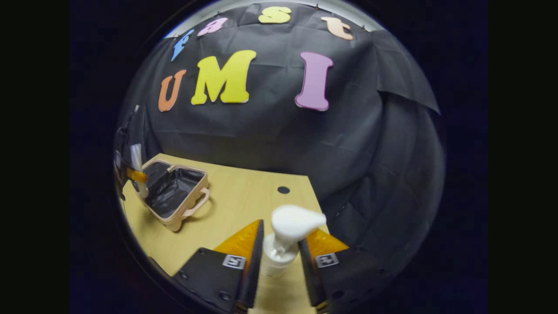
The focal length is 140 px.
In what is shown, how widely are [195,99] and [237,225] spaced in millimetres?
707

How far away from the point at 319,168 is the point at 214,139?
0.60m

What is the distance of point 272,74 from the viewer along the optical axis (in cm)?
53.0

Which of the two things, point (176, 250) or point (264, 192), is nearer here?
point (176, 250)

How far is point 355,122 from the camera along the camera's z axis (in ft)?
2.14

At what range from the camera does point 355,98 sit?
59.0cm

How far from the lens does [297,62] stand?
1.639 feet

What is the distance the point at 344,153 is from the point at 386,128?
333 mm

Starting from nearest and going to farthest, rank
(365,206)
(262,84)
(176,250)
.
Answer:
1. (176,250)
2. (262,84)
3. (365,206)

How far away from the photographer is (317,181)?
823mm

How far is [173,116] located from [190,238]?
72.3cm

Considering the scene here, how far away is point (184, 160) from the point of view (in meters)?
0.75

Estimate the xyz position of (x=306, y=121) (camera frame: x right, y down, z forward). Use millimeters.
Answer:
(140, -266, 649)

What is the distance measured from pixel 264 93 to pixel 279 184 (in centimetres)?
50.2

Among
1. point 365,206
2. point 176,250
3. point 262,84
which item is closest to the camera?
point 176,250

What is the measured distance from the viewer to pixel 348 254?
0.06 meters

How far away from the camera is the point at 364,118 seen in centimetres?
63.9

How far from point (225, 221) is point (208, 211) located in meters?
0.08

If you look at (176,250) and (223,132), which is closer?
(176,250)

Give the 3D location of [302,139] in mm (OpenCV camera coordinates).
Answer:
(128, -176, 694)

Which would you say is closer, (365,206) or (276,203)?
(276,203)

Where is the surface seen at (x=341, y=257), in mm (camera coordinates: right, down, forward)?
(38, 59, 64)

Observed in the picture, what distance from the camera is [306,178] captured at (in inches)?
31.03
